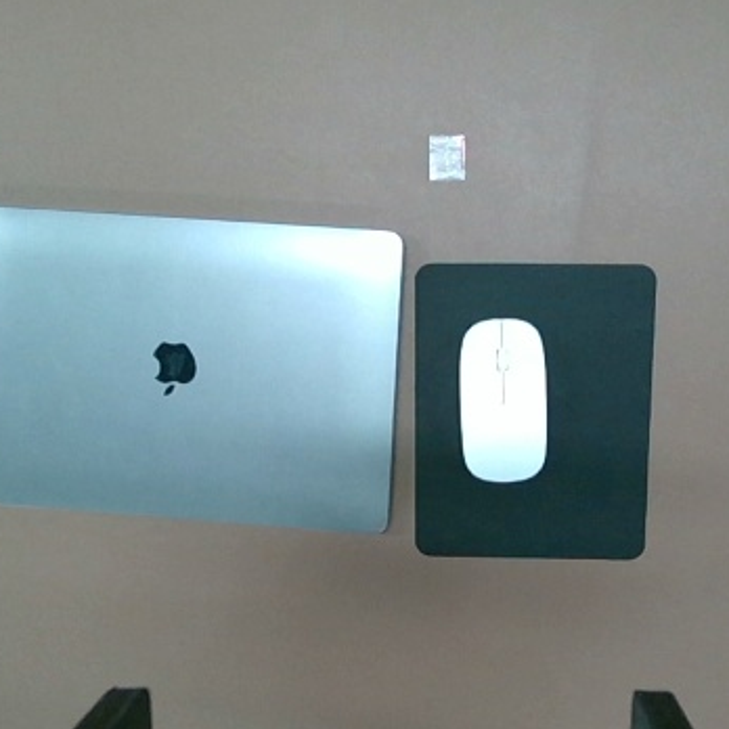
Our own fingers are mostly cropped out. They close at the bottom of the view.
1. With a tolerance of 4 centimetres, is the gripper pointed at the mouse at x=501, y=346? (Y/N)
N
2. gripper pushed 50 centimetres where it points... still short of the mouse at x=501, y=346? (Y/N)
N
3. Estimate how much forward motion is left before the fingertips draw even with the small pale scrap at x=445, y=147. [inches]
15.6 inches
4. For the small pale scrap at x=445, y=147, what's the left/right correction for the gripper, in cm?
1.0 centimetres right
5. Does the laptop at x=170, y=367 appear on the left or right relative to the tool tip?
left
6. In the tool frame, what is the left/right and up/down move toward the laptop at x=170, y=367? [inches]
7.1 inches left, 2.0 inches up
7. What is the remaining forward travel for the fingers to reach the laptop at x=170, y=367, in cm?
40.5 centimetres
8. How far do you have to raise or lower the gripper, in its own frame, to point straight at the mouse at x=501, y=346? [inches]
2.6 inches up
